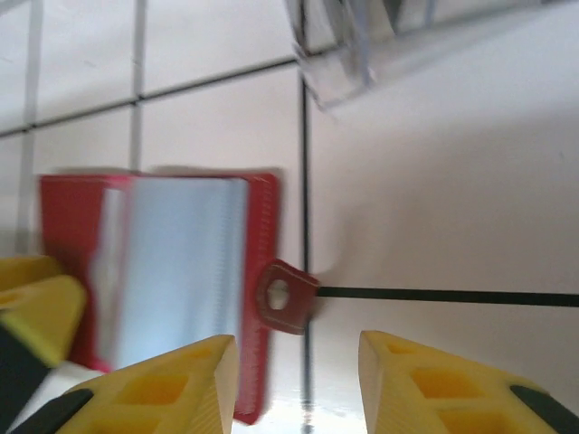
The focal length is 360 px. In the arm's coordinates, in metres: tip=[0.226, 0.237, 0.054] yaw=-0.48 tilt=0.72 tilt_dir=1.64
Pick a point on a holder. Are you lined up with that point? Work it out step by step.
Holder: at (181, 262)
Spot straight below the gripper: (349, 325)
Error right in the image ≈ -0.077 m
Error up in the image ≈ 0.026 m
Image right, in the arm's axes = (cos(yaw), sin(yaw)) = (cos(-0.48), sin(-0.48)) = (0.887, -0.462)
Image up, in the arm's axes = (-sin(yaw), cos(yaw)) = (0.462, 0.887)
Move = error right * image right + error up * image up = -0.077 * (0.887, -0.462) + 0.026 * (0.462, 0.887) = (-0.056, 0.059) m
Target = tip + move = (0.226, 0.237) + (-0.056, 0.059) = (0.170, 0.296) m
Length of the move = sqrt((-0.056)^2 + 0.059^2) = 0.081 m
Lined up (within 0.02 m)? 0.081 >= 0.02, so no
